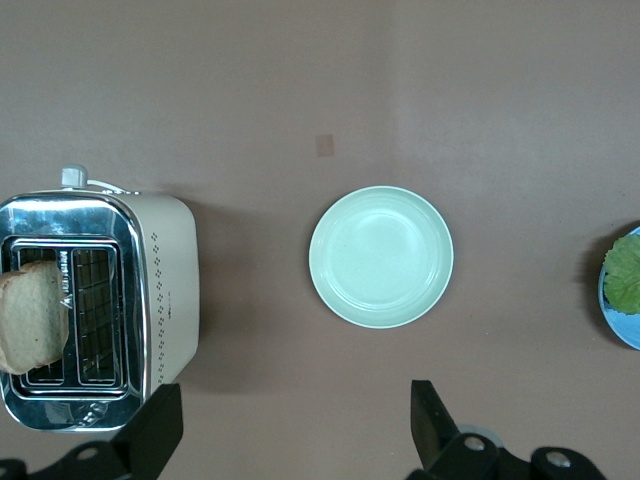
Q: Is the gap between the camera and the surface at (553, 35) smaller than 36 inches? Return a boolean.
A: True
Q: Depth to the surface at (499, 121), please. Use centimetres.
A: 53.9 centimetres.
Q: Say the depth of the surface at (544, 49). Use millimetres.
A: 529 millimetres.
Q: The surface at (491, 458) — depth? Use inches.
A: 3.9 inches.
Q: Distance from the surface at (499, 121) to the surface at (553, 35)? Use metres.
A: 0.134 metres.
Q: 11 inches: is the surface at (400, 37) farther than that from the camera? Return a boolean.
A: True
